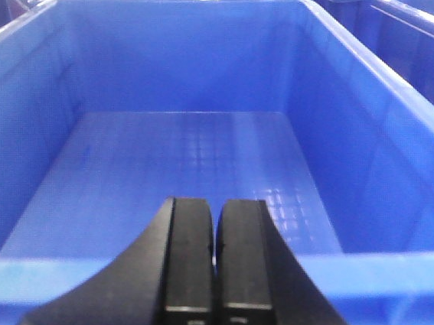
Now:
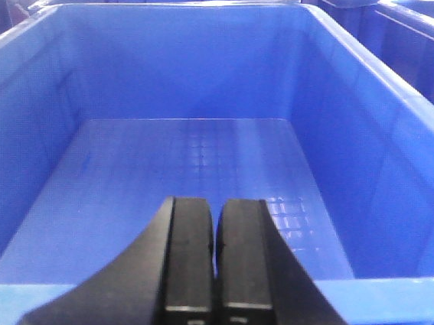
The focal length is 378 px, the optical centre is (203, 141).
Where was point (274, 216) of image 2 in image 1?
[270, 207]
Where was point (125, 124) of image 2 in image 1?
[123, 117]
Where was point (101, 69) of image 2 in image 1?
[100, 62]
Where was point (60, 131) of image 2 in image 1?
[60, 124]
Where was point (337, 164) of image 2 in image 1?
[332, 155]
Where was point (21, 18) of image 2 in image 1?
[20, 12]
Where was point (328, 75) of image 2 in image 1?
[323, 68]
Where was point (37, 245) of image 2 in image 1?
[38, 234]
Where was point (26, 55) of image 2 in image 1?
[26, 48]
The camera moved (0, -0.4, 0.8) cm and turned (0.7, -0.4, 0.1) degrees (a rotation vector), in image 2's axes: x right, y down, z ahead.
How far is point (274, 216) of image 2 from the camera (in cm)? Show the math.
Same point in image 1: (270, 207)
Lens distortion: small
Corrected for the turn = (270, 207) rotated by (-0.7, 0.4, -0.1) degrees = (273, 212)
Parallax in y = 212 - 216 = -4 px, too small to triangulate
Depth by eye ~ 36.9 cm
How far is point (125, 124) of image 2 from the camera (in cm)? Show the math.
Same point in image 1: (123, 117)
Lens distortion: small
Corrected for the turn = (123, 117) rotated by (-0.7, 0.4, -0.1) degrees = (126, 122)
Parallax in y = 122 - 124 = -2 px, too small to triangulate
Depth by eye ~ 52.2 cm
